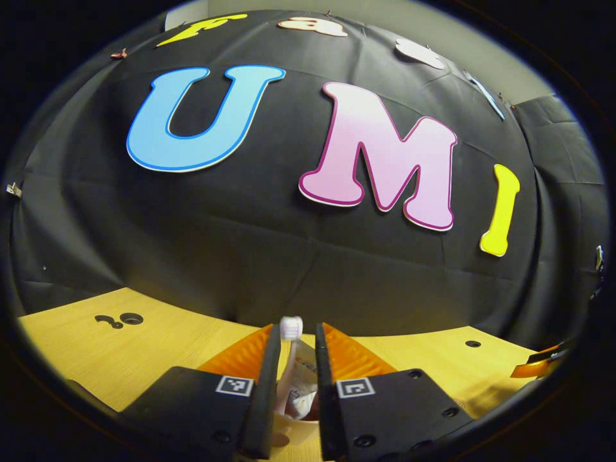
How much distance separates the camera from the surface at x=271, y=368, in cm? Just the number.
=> 8
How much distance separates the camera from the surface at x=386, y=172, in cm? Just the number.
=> 37
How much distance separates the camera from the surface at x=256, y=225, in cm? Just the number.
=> 36
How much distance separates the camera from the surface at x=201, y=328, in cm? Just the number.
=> 34
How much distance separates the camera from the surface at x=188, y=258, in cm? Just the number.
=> 36
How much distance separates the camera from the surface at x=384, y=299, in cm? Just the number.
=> 41
